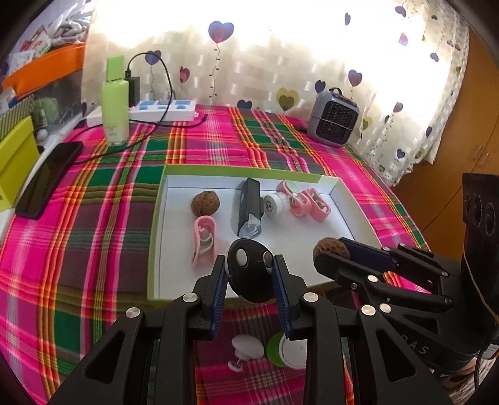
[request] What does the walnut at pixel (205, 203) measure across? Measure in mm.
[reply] Approx. 30mm.
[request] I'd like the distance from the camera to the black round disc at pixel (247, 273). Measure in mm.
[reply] Approx. 107mm.
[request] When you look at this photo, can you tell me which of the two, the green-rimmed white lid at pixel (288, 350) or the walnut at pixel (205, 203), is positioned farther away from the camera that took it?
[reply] The walnut.
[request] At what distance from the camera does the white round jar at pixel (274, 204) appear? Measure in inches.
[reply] Approx. 8in.
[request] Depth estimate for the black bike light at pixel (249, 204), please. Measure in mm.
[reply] Approx. 192mm.
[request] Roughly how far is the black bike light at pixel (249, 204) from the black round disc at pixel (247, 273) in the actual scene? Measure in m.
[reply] Approx. 0.10m.
